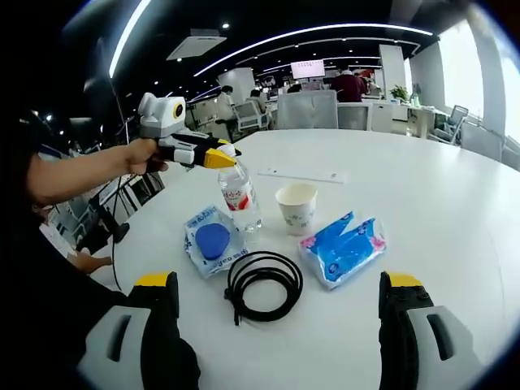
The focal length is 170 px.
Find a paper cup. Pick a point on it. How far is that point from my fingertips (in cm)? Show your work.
Where the fingertips would meet: pixel (288, 268), depth ≈ 12.8 cm
Paper cup: pixel (296, 198), depth ≈ 32.2 cm
Forward = object depth − fingertip depth = 32.2 − 12.8 = 19.4 cm
Right of the fingertips ≈ 3.1 cm
Down from the fingertips ≈ -5.5 cm
Total distance = √(forward² + right² + down²) = √(19.4² + 3.1² + (-5.5)²) = 20.4 cm
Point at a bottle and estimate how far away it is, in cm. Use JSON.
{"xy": [236, 183], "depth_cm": 27.3}
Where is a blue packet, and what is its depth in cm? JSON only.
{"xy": [335, 252], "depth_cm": 25.4}
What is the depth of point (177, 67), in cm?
304.8
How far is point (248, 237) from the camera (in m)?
0.337
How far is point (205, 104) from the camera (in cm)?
505.4
